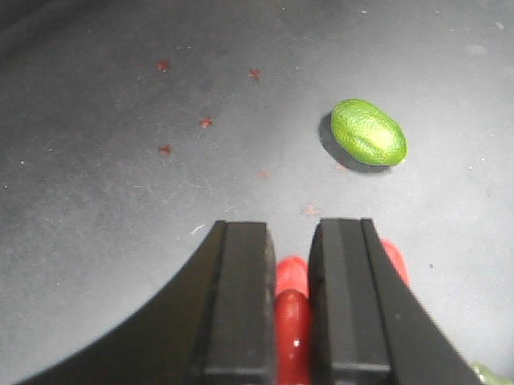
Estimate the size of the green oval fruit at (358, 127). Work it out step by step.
Physical span ≈ 8.1 cm
Edge pixels: (334, 109), (402, 160)
Span in the image = √((402 − 334)² + (160 − 109)²) = 85 px
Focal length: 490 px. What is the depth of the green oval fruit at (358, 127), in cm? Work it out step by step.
Distance from the camera = focal length × physical span ÷ span in the image = 490 × 8.1 ÷ 85 = 46.7 cm
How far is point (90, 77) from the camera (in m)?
0.50
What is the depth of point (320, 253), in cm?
10.3
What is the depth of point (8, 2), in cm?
52.2
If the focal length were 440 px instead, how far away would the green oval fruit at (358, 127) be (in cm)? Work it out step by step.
Distance from the camera = focal length × physical span ÷ span in the image = 440 × 8.1 ÷ 85 = 41.9 cm
